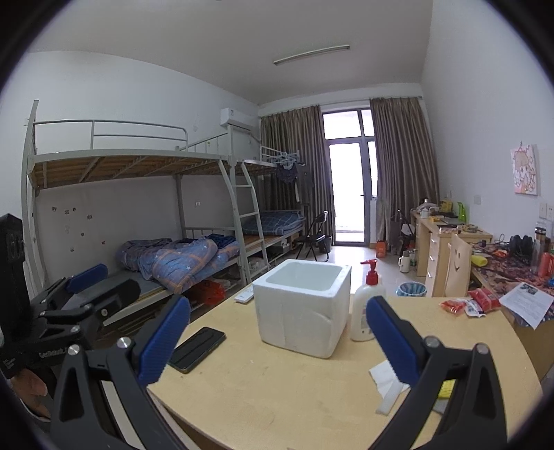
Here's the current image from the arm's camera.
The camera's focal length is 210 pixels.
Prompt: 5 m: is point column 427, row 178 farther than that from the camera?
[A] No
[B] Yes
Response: [A]

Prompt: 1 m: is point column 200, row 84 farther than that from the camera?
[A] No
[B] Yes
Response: [B]

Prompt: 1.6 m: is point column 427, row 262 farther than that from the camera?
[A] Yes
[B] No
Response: [A]

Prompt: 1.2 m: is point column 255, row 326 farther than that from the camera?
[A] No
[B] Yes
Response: [A]

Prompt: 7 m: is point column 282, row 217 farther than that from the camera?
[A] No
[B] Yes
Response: [A]

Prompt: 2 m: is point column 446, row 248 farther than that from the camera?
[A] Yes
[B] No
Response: [B]

